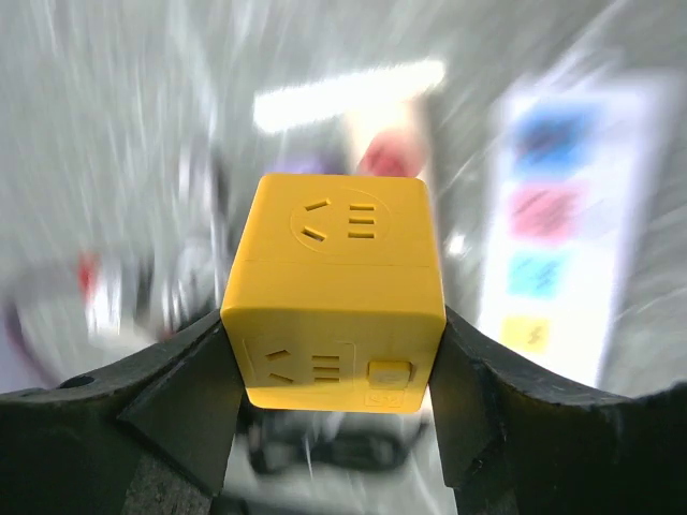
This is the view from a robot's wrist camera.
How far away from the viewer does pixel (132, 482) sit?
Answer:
roughly 7.1 centimeters
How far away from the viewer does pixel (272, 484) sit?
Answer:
roughly 50.9 centimeters
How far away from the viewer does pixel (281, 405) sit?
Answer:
roughly 13.8 centimeters
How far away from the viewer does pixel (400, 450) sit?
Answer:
roughly 40.0 centimeters
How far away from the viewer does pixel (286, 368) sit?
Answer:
roughly 12.3 centimeters
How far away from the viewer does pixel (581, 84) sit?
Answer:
roughly 21.6 centimeters
